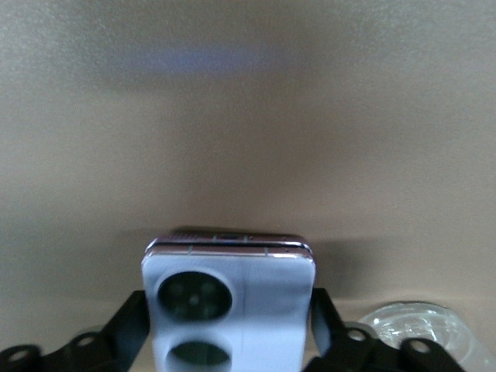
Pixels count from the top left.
Estimate the distance between the fingertips and the phone. I need it in millimeters. Format: JSON
=> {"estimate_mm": 38}
